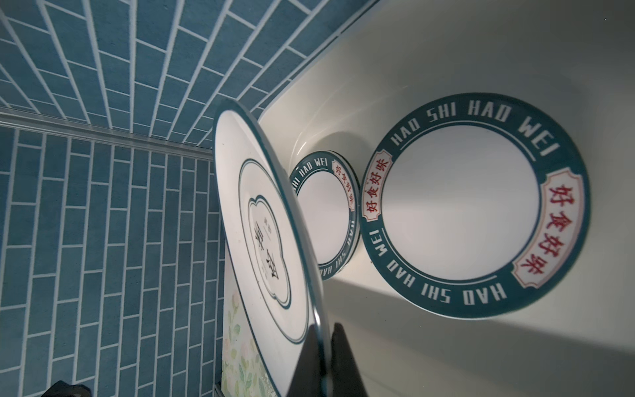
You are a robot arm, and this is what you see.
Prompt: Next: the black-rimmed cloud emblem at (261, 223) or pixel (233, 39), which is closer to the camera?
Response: Should be the black-rimmed cloud emblem at (261, 223).

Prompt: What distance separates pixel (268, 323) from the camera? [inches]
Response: It's 7.0 inches away.

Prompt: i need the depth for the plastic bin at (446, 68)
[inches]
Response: I'd estimate 8.7 inches.

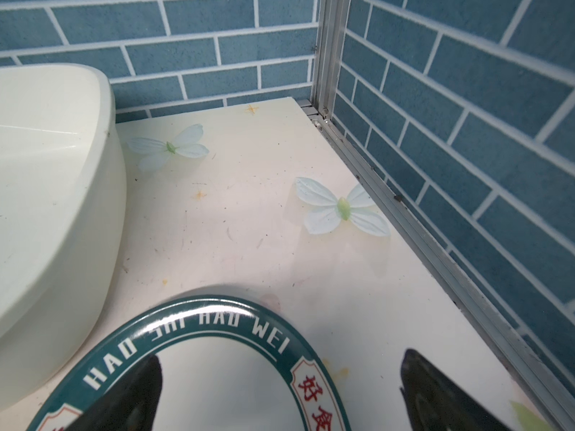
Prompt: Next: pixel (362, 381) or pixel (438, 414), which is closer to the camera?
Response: Should be pixel (438, 414).

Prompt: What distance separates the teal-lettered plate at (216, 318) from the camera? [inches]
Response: It's 6.9 inches away.

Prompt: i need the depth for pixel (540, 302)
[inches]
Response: I'd estimate 8.7 inches.

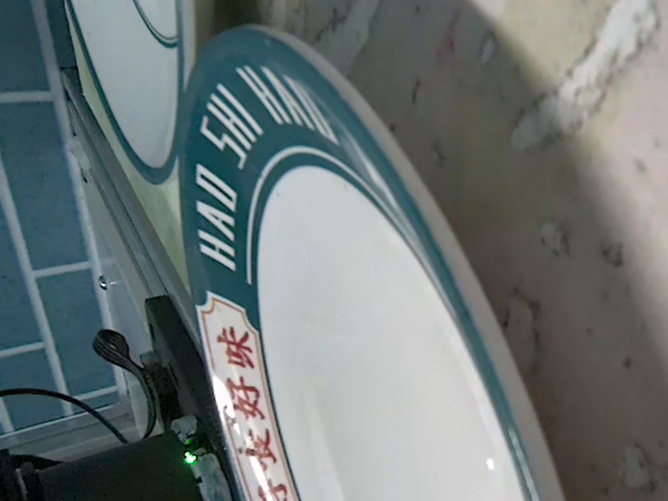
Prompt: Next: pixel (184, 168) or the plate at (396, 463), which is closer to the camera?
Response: Should be the plate at (396, 463).

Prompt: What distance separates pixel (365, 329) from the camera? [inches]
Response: It's 5.9 inches away.

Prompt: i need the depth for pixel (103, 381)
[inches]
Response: I'd estimate 26.6 inches.

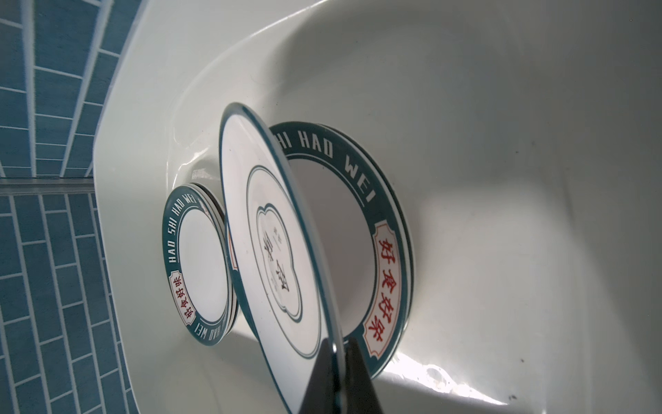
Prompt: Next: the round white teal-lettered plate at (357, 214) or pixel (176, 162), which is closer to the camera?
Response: Should be the round white teal-lettered plate at (357, 214).

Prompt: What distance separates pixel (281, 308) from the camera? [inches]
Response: It's 6.3 inches away.

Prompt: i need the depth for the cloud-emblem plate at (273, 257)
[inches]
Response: I'd estimate 6.1 inches.

